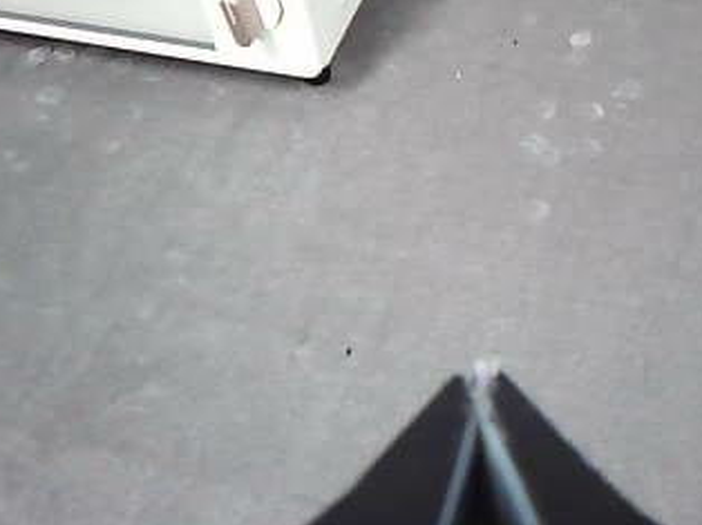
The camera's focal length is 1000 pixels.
Q: Could you tell me how far apart point (x=193, y=197) and point (x=682, y=322) really are?
1) 118.4 centimetres
2) 246.7 centimetres
3) 56.8 centimetres
4) 27.2 centimetres
A: 4
Q: Depth of point (x=497, y=262) from the viewer?
1) 188.6 centimetres
2) 98.7 centimetres
3) 51.6 centimetres
A: 3
Q: Please give distance of point (x=497, y=262) from point (x=242, y=336).
1) 24.5 centimetres
2) 45.0 centimetres
3) 13.3 centimetres
4) 82.8 centimetres
A: 3
Q: For this photo, is point (x=193, y=197) or point (x=682, y=322) closer to the camera?
1) point (x=193, y=197)
2) point (x=682, y=322)
A: 2
